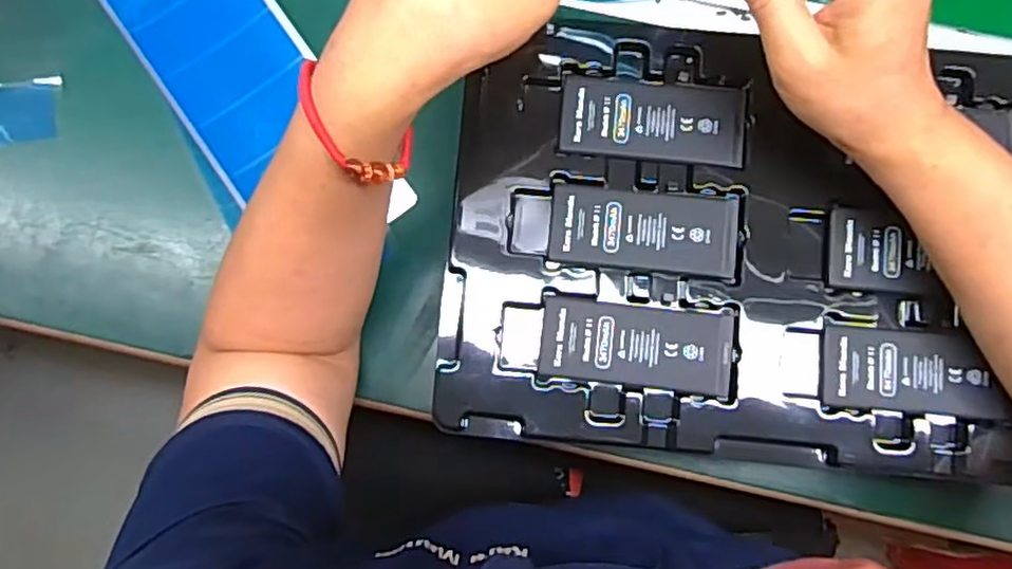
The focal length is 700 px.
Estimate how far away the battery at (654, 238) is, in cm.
37.9
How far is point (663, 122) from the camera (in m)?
0.387
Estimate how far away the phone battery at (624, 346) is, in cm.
37.2
